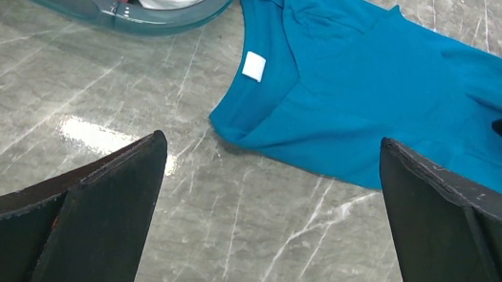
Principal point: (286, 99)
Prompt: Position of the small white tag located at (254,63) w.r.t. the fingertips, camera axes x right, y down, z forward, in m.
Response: (-0.027, -0.055, 0.238)

